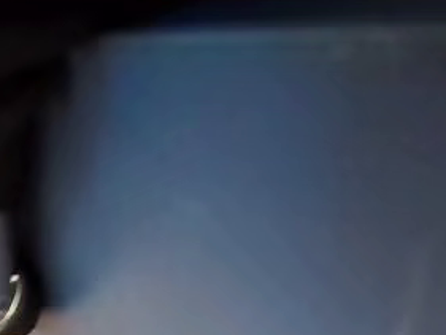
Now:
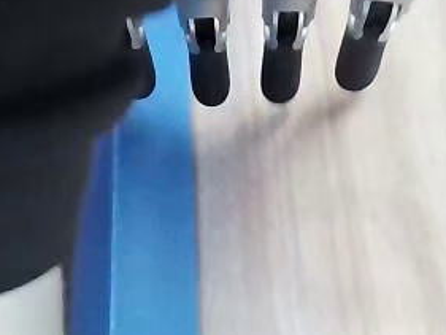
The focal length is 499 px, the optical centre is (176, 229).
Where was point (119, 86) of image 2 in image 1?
on the gripper
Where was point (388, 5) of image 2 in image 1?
moved
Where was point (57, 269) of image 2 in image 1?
on the gripper
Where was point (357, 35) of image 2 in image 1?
moved
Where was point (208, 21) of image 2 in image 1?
moved
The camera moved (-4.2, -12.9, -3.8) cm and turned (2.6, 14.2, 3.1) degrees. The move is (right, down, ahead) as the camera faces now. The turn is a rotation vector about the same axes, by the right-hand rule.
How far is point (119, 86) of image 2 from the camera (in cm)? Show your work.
In image 1: it moves with the camera, so can't triangulate
Estimated depth ≈ 5.9 cm
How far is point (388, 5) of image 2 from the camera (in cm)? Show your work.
In image 1: it moved, so can't triangulate
Estimated depth ≈ 12.9 cm
